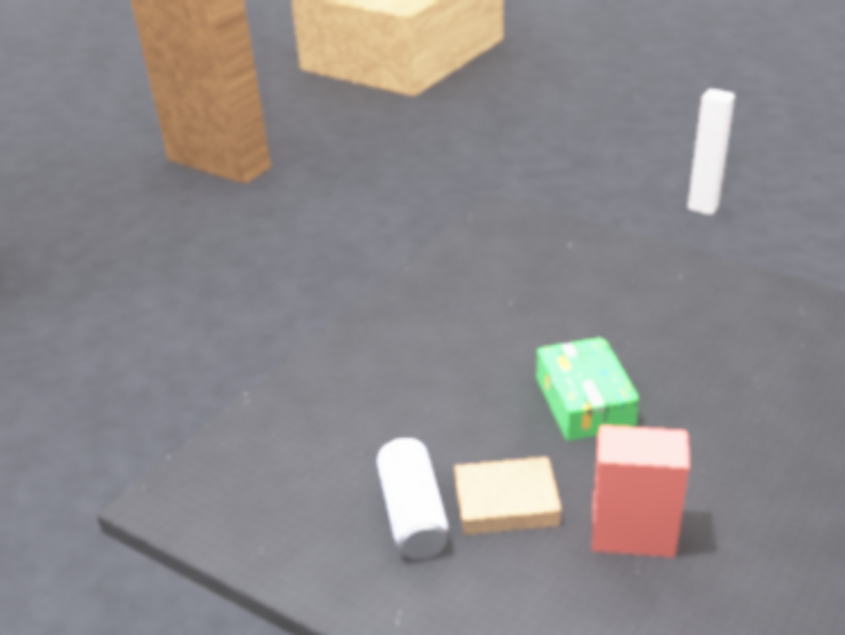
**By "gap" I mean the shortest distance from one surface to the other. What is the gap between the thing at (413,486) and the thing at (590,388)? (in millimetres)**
166

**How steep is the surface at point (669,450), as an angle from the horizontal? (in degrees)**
0

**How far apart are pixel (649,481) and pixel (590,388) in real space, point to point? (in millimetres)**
224

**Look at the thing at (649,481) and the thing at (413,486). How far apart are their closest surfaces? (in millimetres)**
145

